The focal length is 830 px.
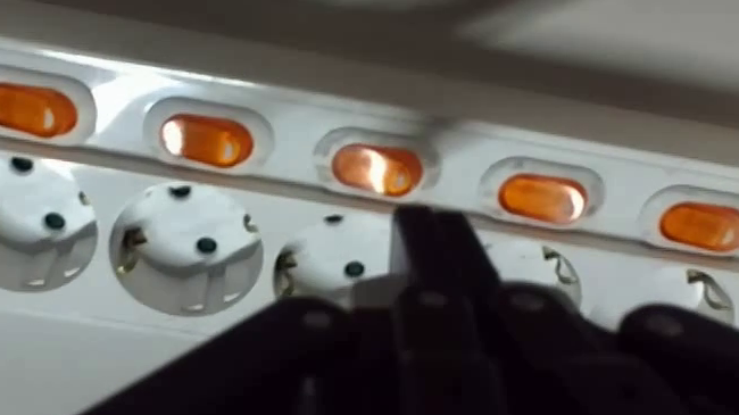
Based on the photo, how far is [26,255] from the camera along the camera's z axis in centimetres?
21.8

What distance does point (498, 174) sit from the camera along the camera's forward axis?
8.24 inches

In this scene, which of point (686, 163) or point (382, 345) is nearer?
point (382, 345)

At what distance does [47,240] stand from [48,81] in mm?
54

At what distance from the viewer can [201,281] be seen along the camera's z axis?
0.228 m

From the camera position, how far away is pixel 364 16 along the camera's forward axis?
22.1cm

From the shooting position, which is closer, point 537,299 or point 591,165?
point 537,299

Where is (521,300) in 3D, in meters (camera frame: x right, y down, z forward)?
(0.023, 0.014, 0.131)

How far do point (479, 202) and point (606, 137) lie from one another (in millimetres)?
35

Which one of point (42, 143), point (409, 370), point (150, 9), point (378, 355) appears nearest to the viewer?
point (409, 370)

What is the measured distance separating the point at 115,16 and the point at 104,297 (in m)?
0.073

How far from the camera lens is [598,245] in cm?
22.1

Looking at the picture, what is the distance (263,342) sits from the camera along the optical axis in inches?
4.48

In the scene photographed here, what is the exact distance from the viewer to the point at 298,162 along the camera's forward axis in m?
0.203

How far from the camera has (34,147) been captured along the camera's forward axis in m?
0.192

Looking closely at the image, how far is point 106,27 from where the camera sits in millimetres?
201

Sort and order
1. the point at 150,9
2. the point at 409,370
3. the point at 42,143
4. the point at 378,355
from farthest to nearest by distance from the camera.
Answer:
the point at 150,9
the point at 42,143
the point at 378,355
the point at 409,370

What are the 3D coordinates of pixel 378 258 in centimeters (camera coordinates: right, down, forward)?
(0.2, 1.4, 23.1)

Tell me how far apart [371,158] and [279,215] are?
27mm

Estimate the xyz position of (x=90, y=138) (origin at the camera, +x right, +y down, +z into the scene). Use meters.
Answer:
(-0.067, -0.017, 0.194)

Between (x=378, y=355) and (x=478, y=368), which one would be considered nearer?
(x=478, y=368)

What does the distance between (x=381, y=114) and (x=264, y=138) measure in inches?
1.12

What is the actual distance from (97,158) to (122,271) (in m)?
0.034
